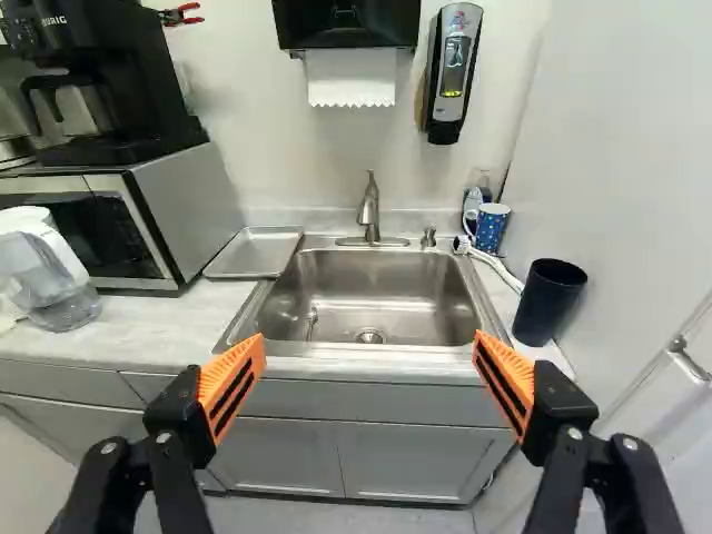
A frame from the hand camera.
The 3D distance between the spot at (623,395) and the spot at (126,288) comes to 113.1 cm.
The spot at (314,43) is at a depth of 55.9 cm.
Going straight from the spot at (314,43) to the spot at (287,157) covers 37.8 cm.
